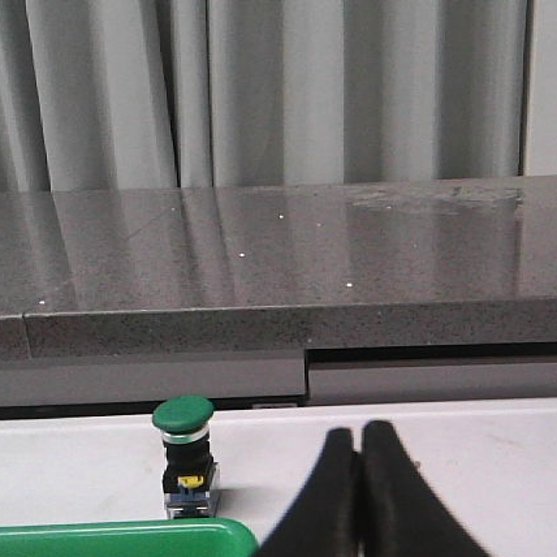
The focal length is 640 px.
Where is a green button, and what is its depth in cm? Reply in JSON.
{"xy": [185, 413], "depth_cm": 41.0}
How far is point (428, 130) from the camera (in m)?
1.099
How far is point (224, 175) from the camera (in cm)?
111.4
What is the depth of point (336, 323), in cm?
53.4
